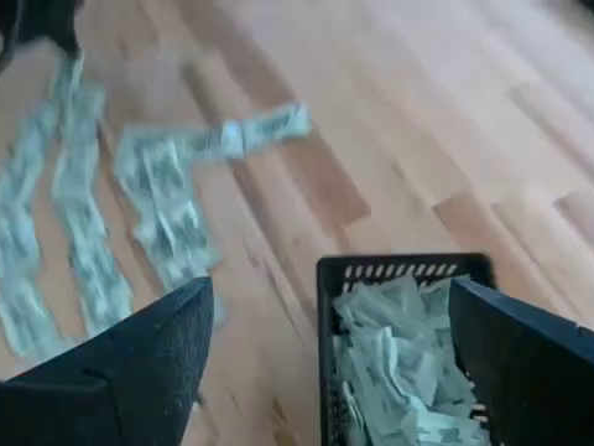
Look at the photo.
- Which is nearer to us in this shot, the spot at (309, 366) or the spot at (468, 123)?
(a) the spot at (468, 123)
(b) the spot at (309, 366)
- b
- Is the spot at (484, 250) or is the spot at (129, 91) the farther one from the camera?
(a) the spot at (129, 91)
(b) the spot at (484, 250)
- a
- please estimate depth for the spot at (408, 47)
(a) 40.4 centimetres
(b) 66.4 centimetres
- a
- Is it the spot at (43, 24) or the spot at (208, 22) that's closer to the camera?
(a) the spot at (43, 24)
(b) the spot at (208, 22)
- a
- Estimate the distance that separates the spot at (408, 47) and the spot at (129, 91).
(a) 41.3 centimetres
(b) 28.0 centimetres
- b
